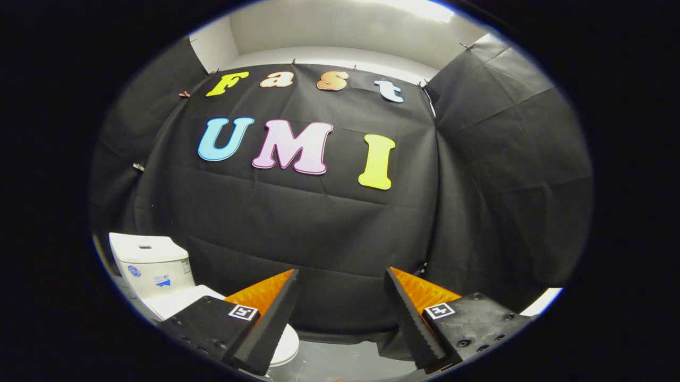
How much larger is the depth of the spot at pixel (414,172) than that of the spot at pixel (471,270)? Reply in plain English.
The additional distance from the camera to the spot at pixel (414,172), beyond the spot at pixel (471,270), is 0.296 m.

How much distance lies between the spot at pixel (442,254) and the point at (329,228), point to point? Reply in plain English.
The distance from the spot at pixel (442,254) to the point at (329,228) is 0.505 m.

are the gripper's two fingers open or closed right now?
open

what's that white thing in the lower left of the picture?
a toilet

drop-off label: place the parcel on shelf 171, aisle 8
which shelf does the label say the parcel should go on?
it should go on shelf 171.

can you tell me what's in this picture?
a fisheye view of a space hung with black cloth, with colorful letters spelling "fast umi" on it, a white toilet at the lower left and two gripper fingers at the bottom.

